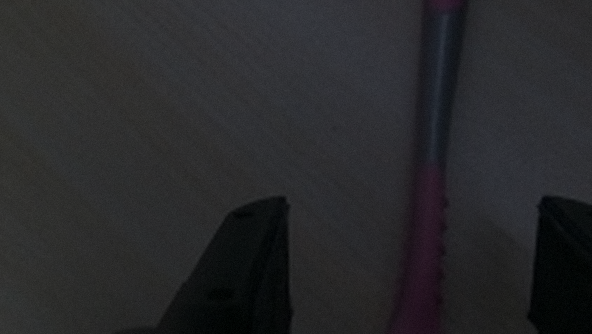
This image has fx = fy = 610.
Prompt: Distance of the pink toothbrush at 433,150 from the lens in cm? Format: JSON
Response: {"value_cm": 12.9}

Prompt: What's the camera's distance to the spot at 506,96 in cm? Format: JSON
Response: {"value_cm": 13.0}

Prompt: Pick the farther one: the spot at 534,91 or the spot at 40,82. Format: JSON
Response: {"value": "spot at 40,82"}

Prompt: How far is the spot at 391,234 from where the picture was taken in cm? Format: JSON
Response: {"value_cm": 13.0}

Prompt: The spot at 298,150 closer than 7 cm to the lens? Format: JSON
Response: {"value": false}

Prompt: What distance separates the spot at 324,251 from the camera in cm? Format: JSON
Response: {"value_cm": 13.2}

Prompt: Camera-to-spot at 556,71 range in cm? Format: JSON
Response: {"value_cm": 12.8}

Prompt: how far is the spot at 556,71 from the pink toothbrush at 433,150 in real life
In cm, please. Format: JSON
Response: {"value_cm": 3.2}

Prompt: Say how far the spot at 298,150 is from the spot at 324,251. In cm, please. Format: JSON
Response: {"value_cm": 2.3}

